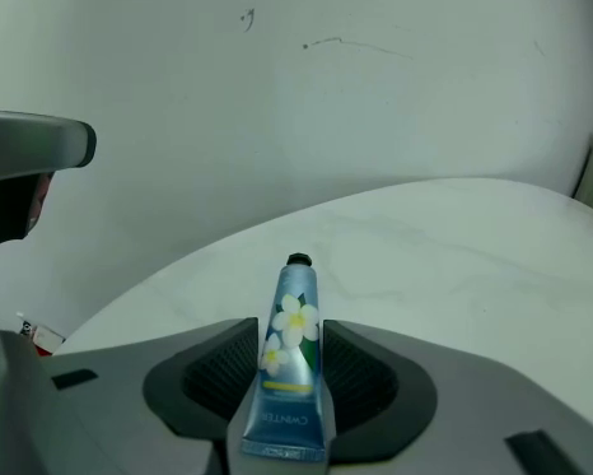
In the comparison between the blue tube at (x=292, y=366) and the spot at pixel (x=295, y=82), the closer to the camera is the blue tube at (x=292, y=366).
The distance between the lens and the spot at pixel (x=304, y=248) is 0.176 m.
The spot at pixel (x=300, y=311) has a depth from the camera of 0.112 m.
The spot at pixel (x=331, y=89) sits 0.181 m from the camera.
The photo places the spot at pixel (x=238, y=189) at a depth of 0.237 m.
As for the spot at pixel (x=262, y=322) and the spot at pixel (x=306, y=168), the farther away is the spot at pixel (x=306, y=168).
